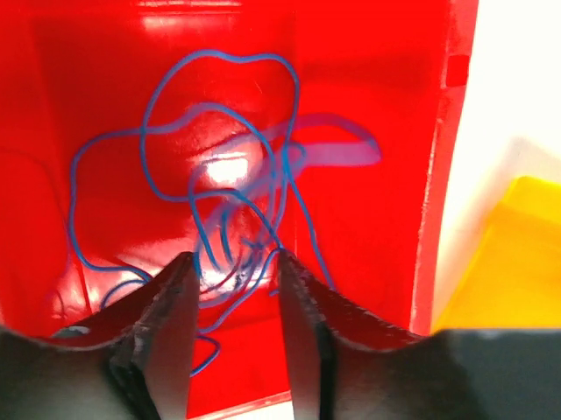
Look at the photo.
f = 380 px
Depth reading at the yellow bin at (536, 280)?
[A] 18.7 cm
[B] 12.3 cm
[C] 43.7 cm
[D] 28.6 cm
A
Is the yellow bin left or right of the robot hand?
[A] right
[B] left
A
